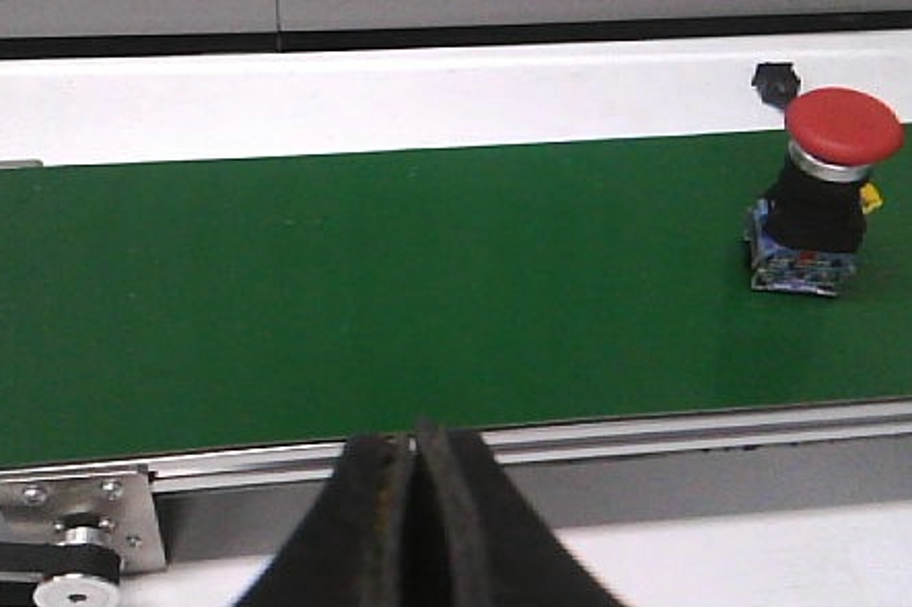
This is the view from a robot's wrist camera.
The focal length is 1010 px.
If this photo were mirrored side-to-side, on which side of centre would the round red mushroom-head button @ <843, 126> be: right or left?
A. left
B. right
A
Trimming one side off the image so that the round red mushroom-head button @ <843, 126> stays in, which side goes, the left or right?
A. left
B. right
A
